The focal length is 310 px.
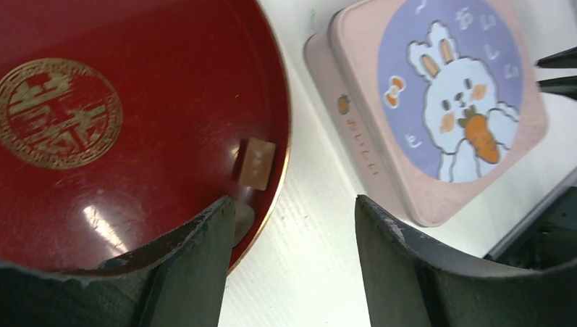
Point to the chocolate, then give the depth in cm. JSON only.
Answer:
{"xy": [256, 162], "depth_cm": 23.3}

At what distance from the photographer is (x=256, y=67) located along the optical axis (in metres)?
0.248

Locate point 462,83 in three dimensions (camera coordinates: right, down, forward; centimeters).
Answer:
(14.3, -6.5, 25.1)

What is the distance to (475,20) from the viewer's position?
0.828 feet

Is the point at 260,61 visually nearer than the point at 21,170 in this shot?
No

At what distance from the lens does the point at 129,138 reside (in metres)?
0.219

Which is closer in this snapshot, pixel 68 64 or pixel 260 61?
pixel 68 64

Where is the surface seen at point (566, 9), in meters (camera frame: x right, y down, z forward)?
(0.362, -0.200, 0.392)

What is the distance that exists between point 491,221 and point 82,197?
1.300 feet

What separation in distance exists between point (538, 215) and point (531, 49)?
204mm

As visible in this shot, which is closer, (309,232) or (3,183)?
(3,183)

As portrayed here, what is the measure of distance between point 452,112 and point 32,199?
30.4cm

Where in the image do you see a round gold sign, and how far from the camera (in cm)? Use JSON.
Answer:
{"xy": [55, 122], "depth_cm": 20.4}

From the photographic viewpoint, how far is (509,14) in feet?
0.877

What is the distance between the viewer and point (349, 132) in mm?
261

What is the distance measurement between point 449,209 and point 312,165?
117 mm

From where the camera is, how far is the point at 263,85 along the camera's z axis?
24.9 cm

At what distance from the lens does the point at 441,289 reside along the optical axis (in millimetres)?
59

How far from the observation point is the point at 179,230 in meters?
0.102

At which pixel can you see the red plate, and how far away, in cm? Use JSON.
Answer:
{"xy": [166, 52], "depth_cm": 22.7}
